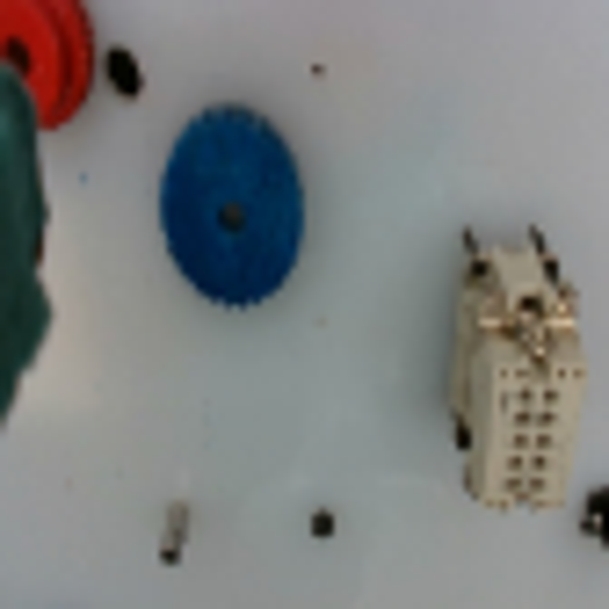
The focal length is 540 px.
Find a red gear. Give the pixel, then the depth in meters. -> (47, 61), 0.259 meters
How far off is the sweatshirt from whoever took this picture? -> I can't tell, because I don't see any sweatshirt.
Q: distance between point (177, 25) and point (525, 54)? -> 0.172 meters or so.
